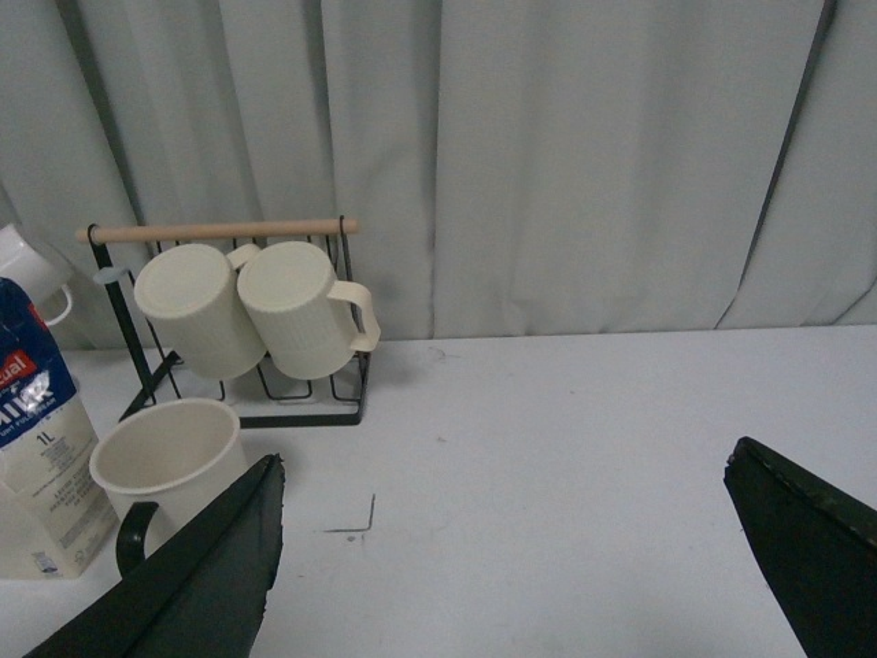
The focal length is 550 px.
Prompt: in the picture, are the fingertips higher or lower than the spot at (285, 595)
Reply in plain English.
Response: The fingertips are higher in the picture.

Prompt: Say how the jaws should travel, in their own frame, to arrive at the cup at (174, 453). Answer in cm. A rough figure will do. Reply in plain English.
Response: Using the gripper's own axes, the move from the fingertips to the cup at (174, 453) is 21 centimetres left, 22 centimetres down and 24 centimetres forward.

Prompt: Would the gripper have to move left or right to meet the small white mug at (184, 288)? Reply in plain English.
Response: The small white mug at (184, 288) is positioned to the gripper's left.

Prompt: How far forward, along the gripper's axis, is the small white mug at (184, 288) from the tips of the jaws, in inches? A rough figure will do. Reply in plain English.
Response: To be level with the small white mug at (184, 288), the gripper must still advance 12 inches.

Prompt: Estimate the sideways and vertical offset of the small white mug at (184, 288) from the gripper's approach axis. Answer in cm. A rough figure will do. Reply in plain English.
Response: In the gripper frame, pointing the fingers straight at the small white mug at (184, 288) calls for a shift of 20 centimetres left and 11 centimetres down.

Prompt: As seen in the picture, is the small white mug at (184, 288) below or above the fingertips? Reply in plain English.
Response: In the picture, the small white mug at (184, 288) is above the fingertips.

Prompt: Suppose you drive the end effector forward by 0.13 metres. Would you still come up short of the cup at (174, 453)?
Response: yes

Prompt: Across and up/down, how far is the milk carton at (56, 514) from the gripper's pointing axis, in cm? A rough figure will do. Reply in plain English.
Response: In the tool frame, pointing the fingers straight at the milk carton at (56, 514) calls for a shift of 26 centimetres left and 21 centimetres down.

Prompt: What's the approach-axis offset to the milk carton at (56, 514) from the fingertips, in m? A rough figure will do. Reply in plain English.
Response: The axial distance from the jaws to the milk carton at (56, 514) is 0.17 metres.

